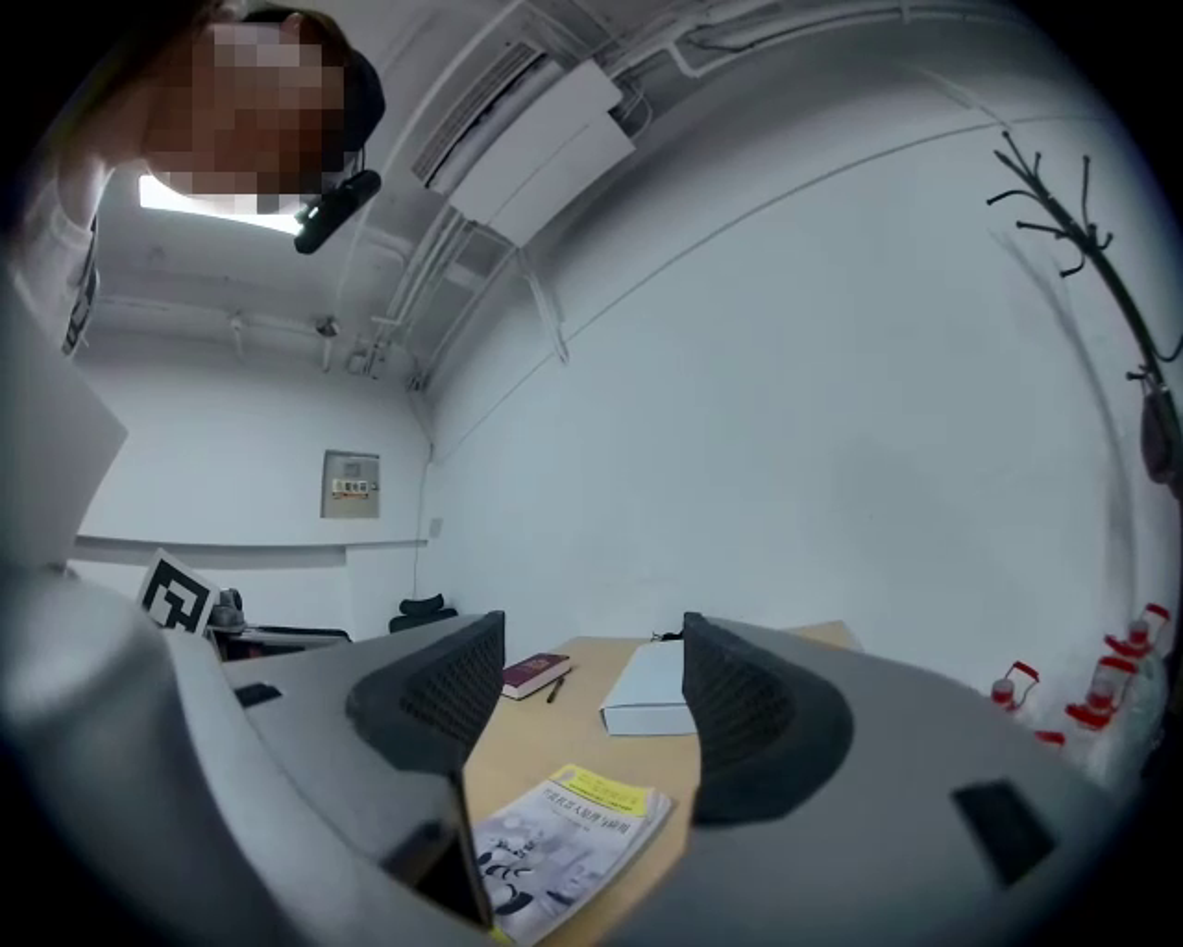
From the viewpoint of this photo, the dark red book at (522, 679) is 0.646 meters away.
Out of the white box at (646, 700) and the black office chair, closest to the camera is the white box.
